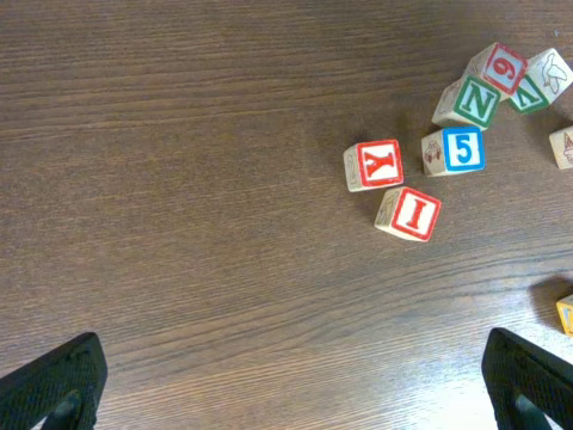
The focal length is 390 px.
How far is the surface at (540,343) from me, looking through this camera in centimetres? Number only.

30.5

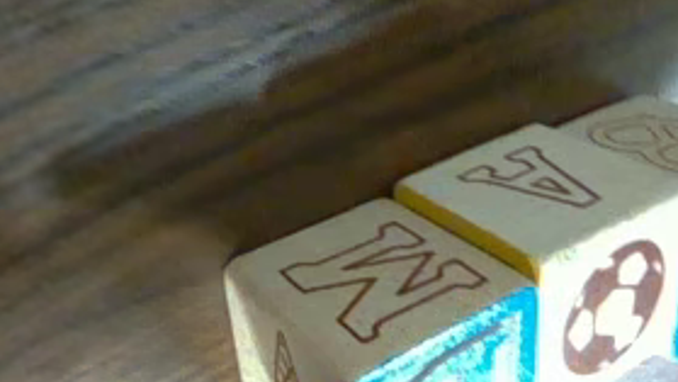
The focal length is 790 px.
How far is the surface at (676,276) from me, looking through this camera in centimetres? Number only.

11.8

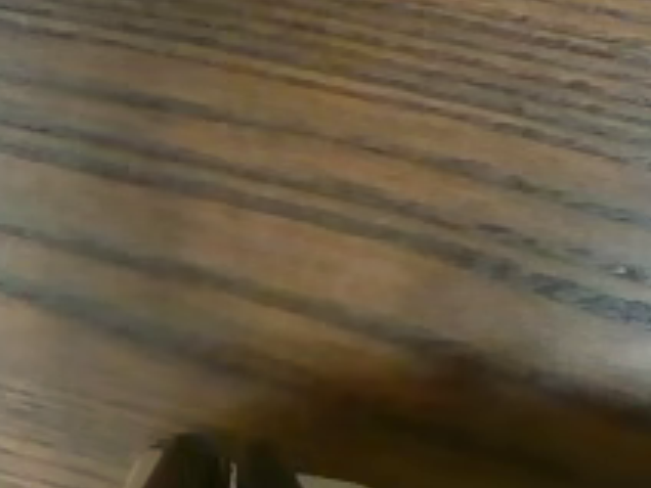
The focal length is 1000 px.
How far is the surface at (136,16) from me, looking through this camera in centimetres? Number only.

10.1

